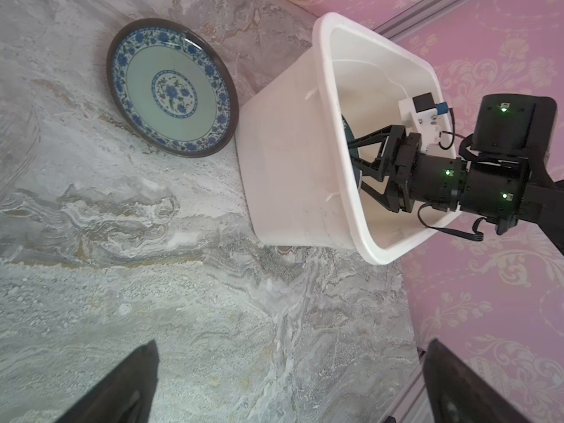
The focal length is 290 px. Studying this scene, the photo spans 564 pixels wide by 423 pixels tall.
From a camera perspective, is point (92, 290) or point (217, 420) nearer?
point (92, 290)

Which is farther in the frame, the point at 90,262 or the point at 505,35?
the point at 505,35

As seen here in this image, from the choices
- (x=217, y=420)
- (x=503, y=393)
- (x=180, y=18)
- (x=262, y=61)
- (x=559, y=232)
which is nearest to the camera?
(x=559, y=232)

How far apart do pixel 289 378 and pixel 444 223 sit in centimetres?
28.7

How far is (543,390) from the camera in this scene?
1.855 ft

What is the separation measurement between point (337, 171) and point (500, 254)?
0.54m

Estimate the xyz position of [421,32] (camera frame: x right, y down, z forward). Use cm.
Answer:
(32.0, -38.3, 63.0)

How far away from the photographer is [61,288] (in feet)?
0.83

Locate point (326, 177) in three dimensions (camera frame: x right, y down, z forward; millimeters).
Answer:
(41, -30, 263)

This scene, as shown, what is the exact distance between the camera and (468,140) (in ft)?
1.08

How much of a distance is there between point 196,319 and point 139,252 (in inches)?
3.67

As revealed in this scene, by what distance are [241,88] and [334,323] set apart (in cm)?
37.4

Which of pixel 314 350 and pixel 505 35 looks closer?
pixel 314 350

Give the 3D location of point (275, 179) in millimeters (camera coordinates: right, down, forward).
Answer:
(-7, -35, 326)

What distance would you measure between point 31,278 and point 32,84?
154 millimetres

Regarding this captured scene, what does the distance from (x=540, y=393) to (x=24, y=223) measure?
2.776ft

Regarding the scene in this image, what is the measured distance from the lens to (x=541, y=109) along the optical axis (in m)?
0.27

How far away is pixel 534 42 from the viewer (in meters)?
0.50

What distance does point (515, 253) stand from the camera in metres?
0.57

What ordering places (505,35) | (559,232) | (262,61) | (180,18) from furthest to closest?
(505,35)
(262,61)
(180,18)
(559,232)

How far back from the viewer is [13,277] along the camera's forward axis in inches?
9.20

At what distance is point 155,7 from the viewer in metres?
0.34

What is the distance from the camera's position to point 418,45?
25.18 inches
